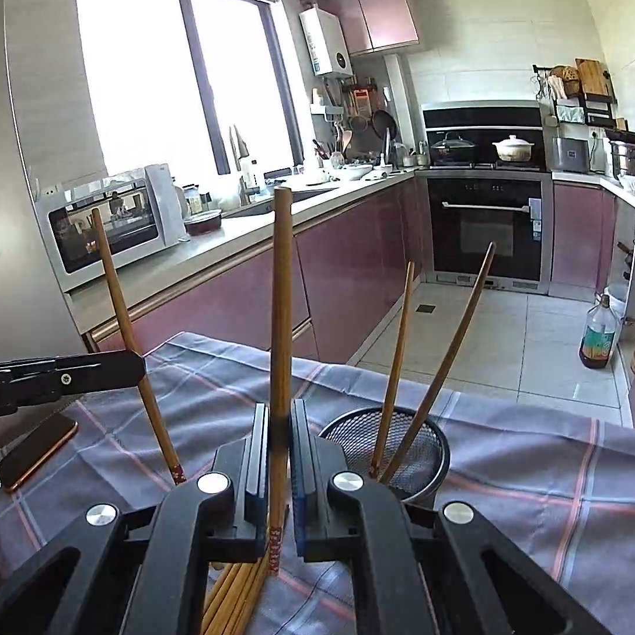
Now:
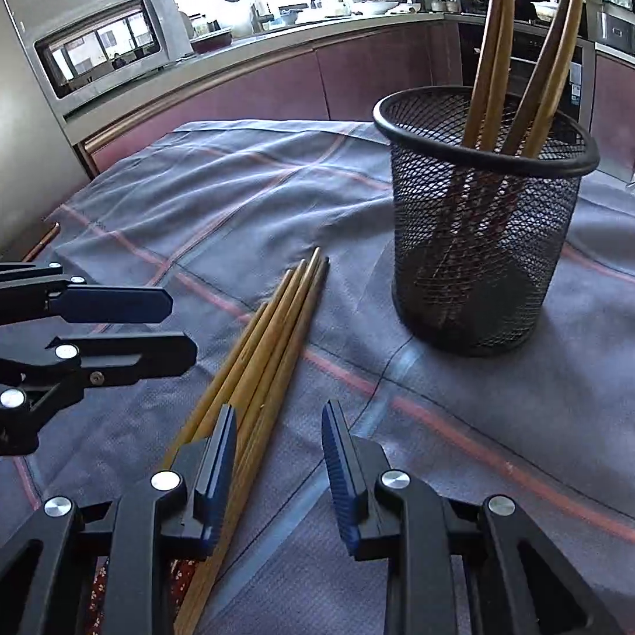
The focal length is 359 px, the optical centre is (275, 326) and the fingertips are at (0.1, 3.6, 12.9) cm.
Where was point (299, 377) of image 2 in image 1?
[267, 584]
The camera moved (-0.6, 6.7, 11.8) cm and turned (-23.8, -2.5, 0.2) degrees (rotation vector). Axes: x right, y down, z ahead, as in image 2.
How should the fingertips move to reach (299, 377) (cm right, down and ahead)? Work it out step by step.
Same point in image 1: (267, 584)
Lens distortion: too large to triangulate
Depth ≈ 16.5 cm
Right of the camera = (x − centre x) × depth / focal length = (299 − 275) × 16.5 / 359 = 1.1 cm
Down from the camera = (y − centre y) × depth / focal length = (377 − 326) × 16.5 / 359 = 2.3 cm
Offset = (right, down, depth) − fingertips = (1.1, 2.3, 16.5) − (0.1, 3.6, 12.9) = (1.0, -1.3, 3.6) cm
Would the fingertips close on that exact spot? no
